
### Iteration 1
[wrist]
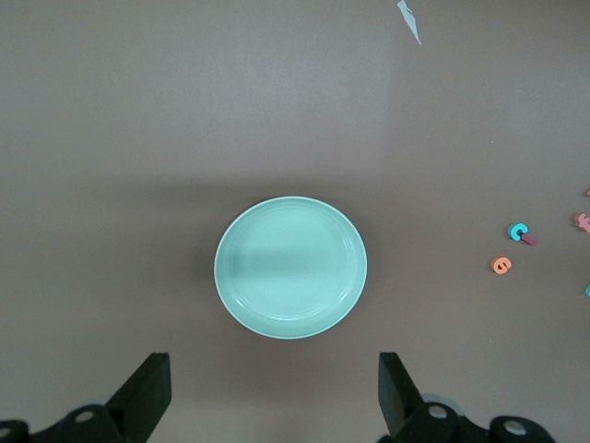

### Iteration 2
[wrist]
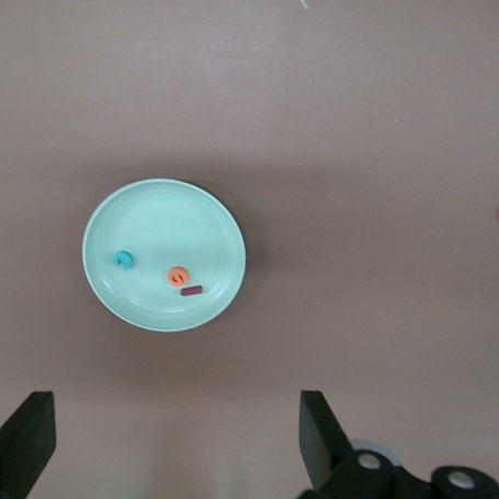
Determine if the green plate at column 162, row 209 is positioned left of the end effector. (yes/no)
Yes.

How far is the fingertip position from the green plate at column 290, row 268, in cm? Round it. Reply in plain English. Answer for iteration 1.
The straight-line distance between the gripper tips and the green plate at column 290, row 268 is 32 cm.

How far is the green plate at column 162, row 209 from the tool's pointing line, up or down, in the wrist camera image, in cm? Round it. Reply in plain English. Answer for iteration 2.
The gripper's vertical error to the green plate at column 162, row 209, expressed in its own frame, is 7 cm up.

